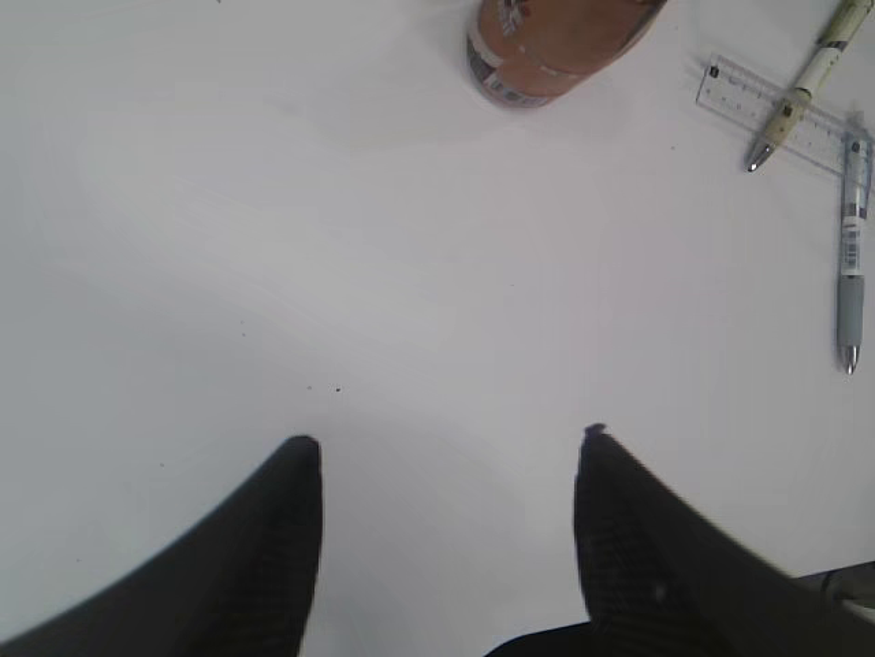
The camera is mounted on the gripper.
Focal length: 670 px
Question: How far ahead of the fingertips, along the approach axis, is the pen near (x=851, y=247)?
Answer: roughly 26.5 centimetres

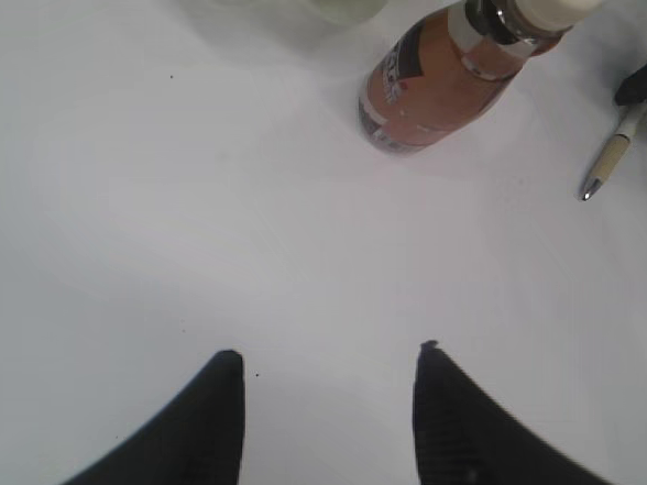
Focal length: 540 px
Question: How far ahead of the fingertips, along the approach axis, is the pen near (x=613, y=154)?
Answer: roughly 27.0 centimetres

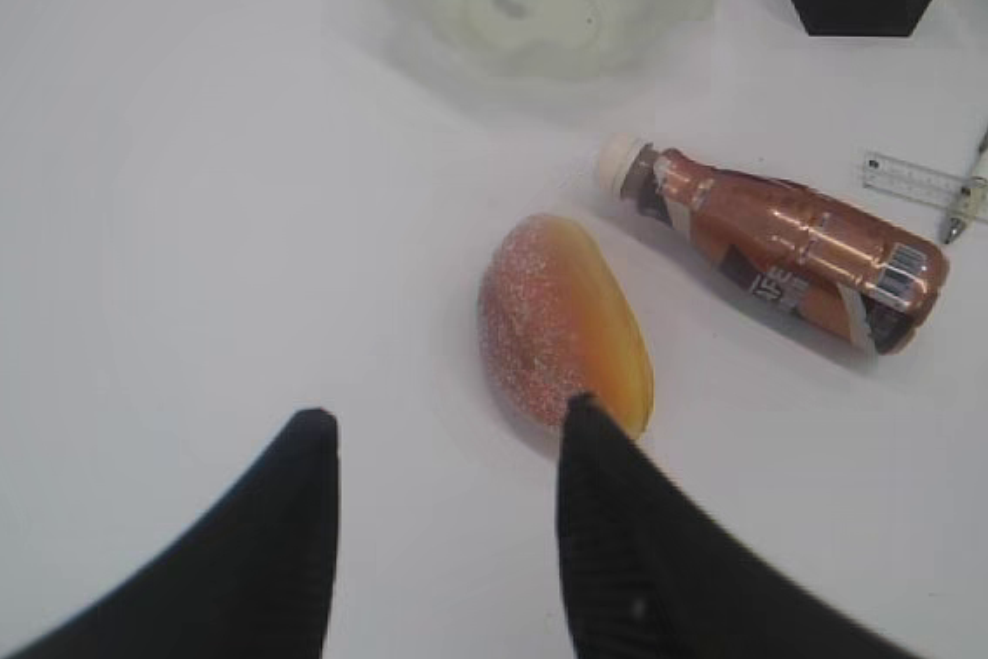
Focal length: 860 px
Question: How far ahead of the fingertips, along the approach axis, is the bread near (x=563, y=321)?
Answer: roughly 21.3 centimetres

